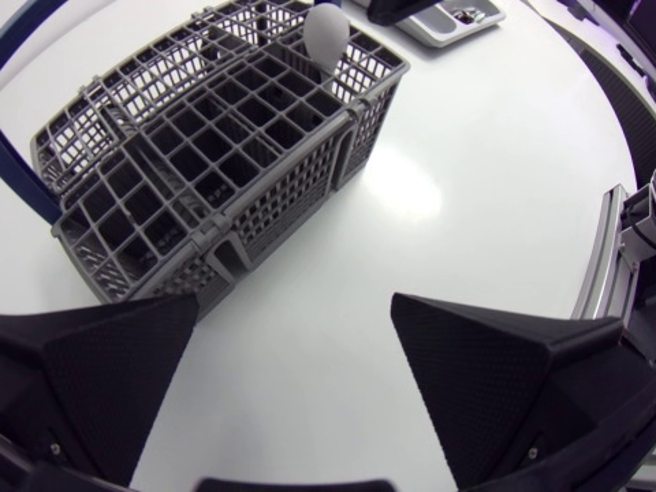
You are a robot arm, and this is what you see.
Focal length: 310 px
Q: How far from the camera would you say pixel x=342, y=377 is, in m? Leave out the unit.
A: 0.266
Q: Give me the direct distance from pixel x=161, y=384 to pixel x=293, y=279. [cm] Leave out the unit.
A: 20.7
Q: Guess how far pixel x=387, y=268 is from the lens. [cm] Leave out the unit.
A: 29.5
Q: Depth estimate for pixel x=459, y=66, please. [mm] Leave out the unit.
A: 390
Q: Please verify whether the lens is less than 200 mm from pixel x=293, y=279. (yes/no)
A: No.
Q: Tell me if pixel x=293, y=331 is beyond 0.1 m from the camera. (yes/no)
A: Yes.
